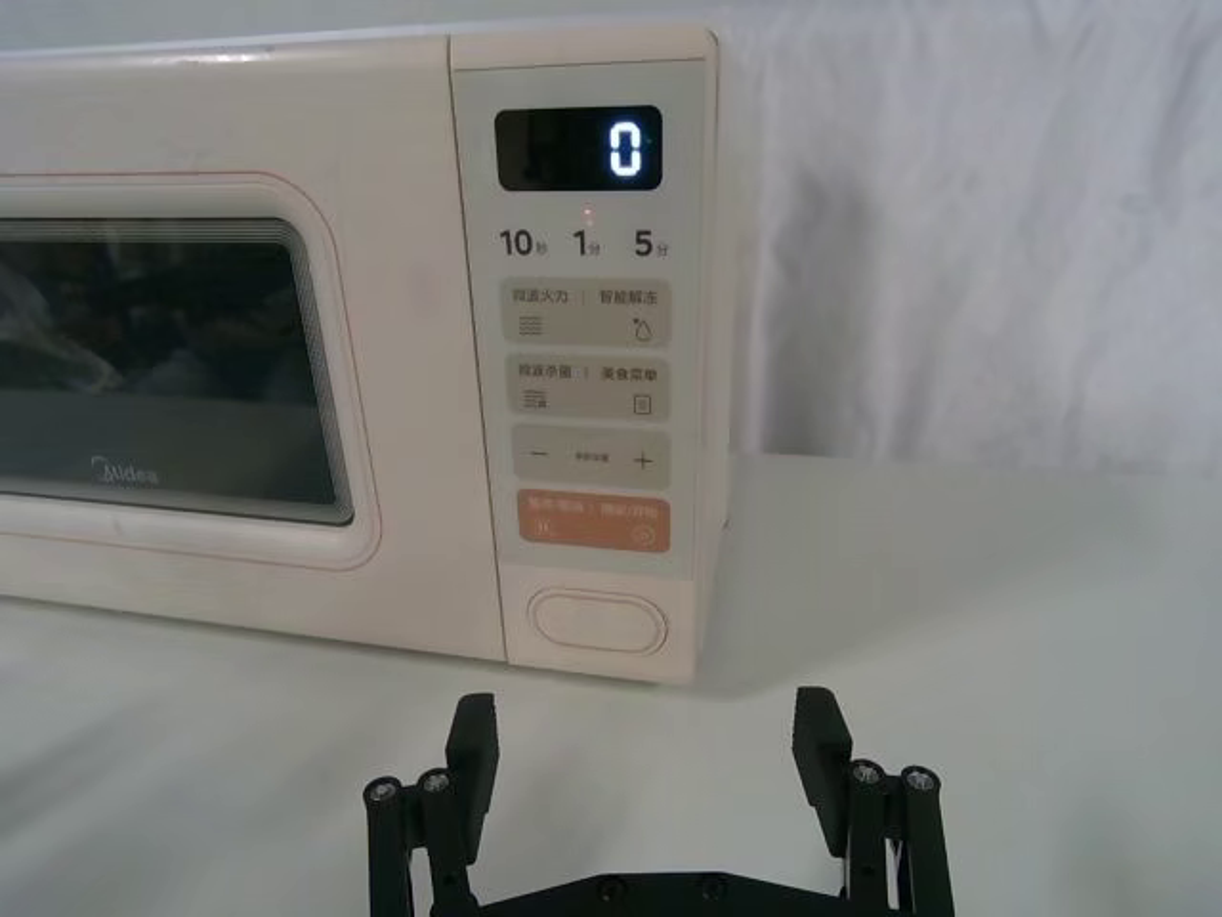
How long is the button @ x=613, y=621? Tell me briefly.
Around 5.7 cm long.

